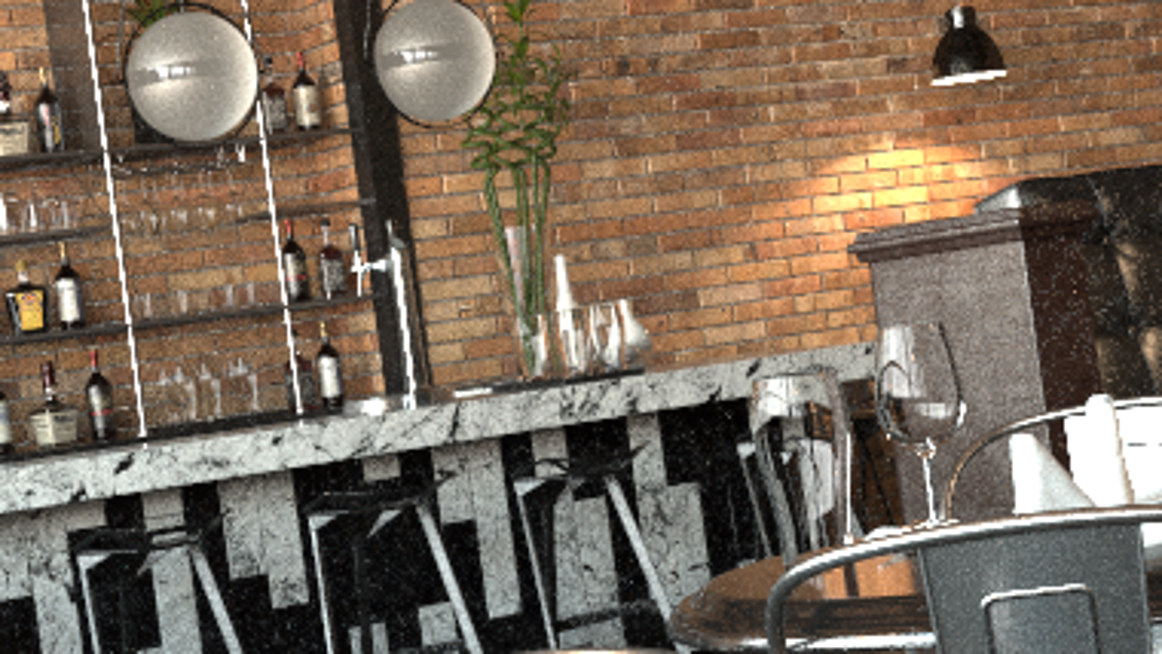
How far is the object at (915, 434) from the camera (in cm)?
287.6
